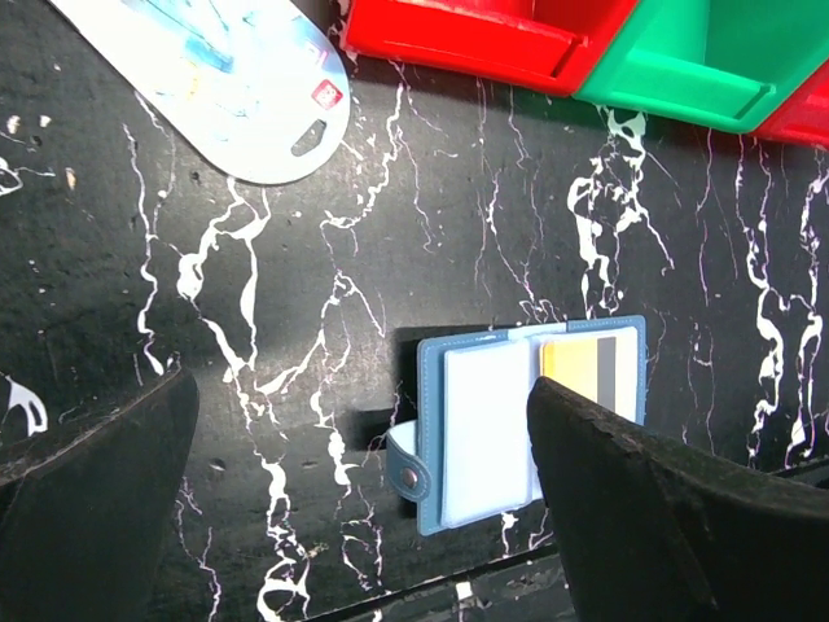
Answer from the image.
Given the green bin at 729,77, is the wallet left or right of it in the image? -> Left.
Assess: does a 3 centimetres forward motion of the gripper take the fingertips past the wallet? -> No.
To get to the red bin at 531,44 in this view, which way must the green bin at 729,77 slide, left or right? -> Left.
Vertically in the frame, which direction is the green bin at 729,77 from the wallet: down or up? -> Up.
vertically in the picture, does the wallet go down or up to reach the red bin at 531,44? -> Up.
